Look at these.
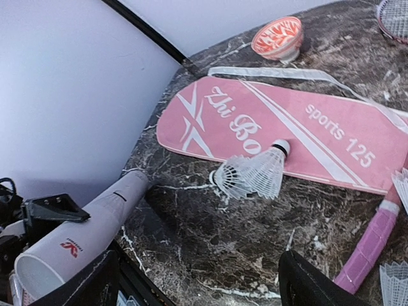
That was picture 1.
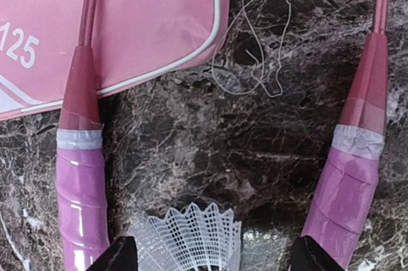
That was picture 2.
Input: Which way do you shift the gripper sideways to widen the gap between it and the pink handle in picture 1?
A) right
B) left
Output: B
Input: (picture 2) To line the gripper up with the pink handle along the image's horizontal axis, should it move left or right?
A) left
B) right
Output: A
